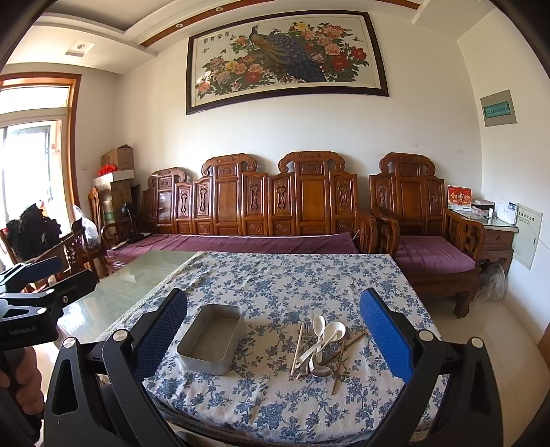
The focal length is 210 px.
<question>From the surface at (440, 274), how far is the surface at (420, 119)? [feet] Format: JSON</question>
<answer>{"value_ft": 4.2}</answer>
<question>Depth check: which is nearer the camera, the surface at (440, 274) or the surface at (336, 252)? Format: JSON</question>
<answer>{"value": "surface at (440, 274)"}</answer>
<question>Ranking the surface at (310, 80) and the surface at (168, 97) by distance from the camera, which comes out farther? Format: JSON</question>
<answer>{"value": "surface at (168, 97)"}</answer>
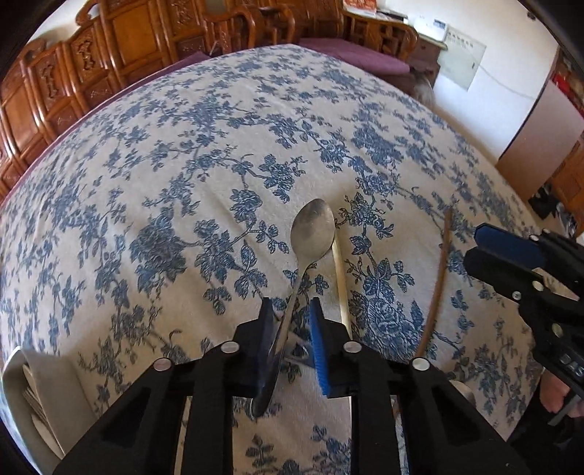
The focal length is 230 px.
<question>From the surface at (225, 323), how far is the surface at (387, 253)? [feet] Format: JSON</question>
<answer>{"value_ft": 0.4}</answer>
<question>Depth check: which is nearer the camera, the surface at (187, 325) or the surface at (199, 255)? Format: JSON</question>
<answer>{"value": "surface at (187, 325)"}</answer>
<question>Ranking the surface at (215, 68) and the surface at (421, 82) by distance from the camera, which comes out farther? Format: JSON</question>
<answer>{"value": "surface at (421, 82)"}</answer>
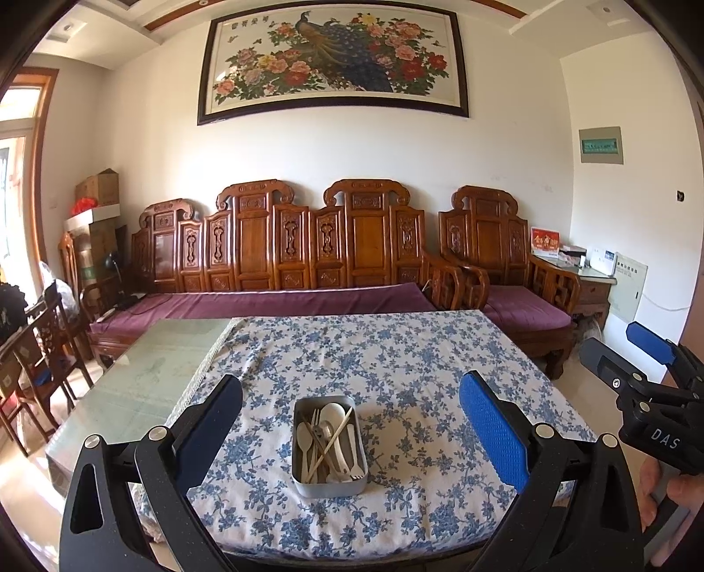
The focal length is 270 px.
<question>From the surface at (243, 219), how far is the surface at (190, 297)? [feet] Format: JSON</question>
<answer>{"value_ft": 2.0}</answer>
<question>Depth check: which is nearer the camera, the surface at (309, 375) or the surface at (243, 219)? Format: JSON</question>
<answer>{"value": "surface at (309, 375)"}</answer>
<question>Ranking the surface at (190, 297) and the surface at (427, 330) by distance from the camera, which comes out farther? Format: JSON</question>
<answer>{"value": "surface at (190, 297)"}</answer>
